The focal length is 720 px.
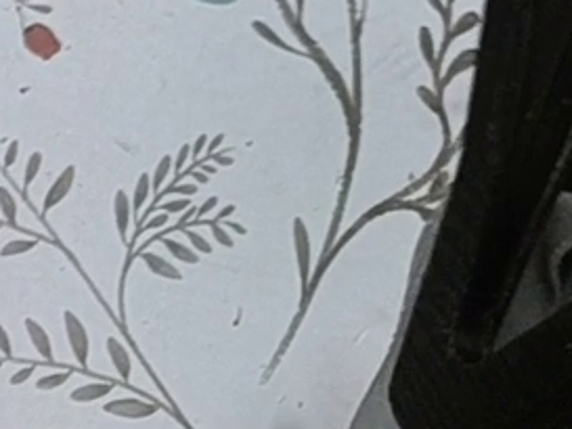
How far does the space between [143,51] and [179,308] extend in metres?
0.05

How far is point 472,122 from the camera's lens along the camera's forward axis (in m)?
0.08

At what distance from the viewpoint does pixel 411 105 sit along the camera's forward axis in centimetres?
12.2

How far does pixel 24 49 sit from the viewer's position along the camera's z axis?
0.413 feet

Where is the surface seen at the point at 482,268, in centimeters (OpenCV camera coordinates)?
(2.3, 0.7, 8.1)

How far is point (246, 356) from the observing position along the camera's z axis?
11.4 cm

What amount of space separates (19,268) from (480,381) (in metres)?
0.08

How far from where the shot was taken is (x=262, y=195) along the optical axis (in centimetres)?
11.9

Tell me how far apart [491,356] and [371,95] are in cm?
6.0

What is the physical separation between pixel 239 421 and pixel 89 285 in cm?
3.3

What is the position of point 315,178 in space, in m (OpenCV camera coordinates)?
(0.005, -0.006, 0.120)

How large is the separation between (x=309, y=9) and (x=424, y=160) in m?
0.04

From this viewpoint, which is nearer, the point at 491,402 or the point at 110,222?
the point at 491,402

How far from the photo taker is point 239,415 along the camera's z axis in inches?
4.42

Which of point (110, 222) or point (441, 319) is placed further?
point (110, 222)

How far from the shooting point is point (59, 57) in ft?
0.41

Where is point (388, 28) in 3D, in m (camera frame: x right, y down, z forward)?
(0.018, -0.034, 0.125)

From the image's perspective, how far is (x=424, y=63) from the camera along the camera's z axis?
4.86 inches

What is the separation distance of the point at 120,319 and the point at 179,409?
0.02 metres

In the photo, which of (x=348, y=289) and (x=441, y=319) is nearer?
(x=441, y=319)

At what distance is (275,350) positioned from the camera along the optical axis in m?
0.11
